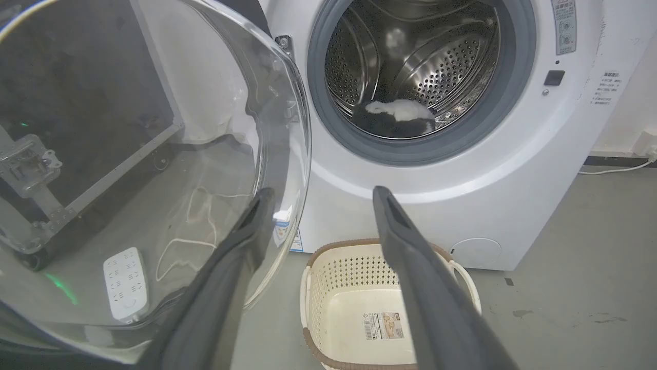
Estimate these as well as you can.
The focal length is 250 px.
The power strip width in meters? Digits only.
0.104
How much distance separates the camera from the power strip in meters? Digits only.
0.644
